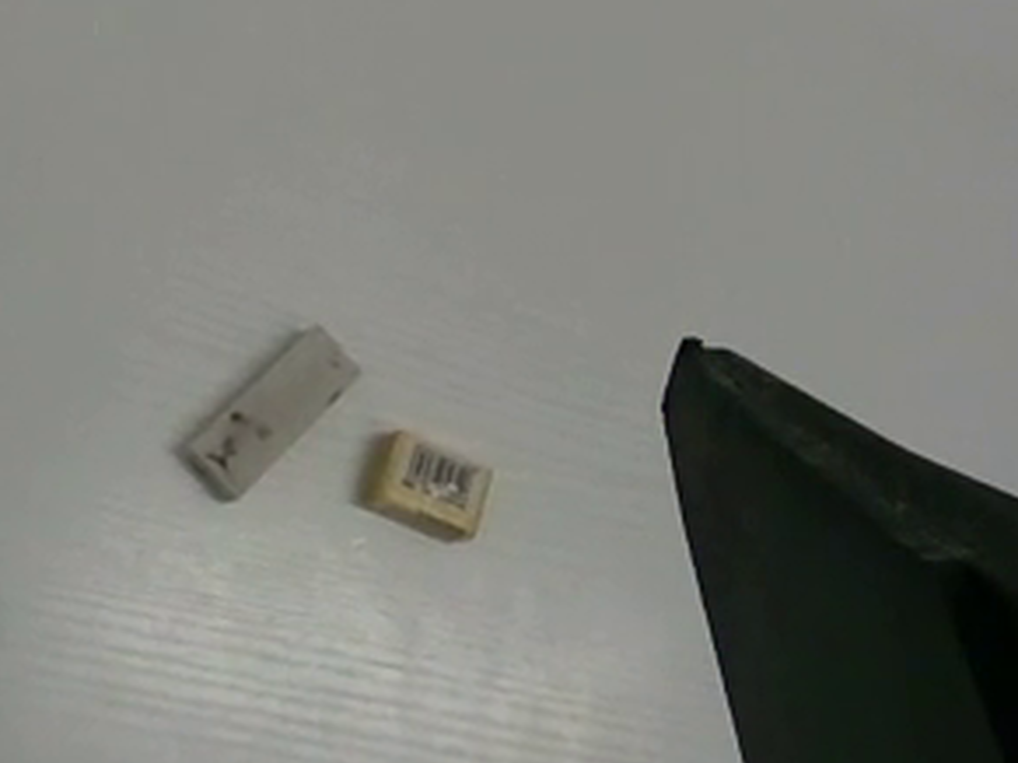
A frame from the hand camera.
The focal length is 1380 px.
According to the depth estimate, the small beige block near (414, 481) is 15.7 inches from the camera.
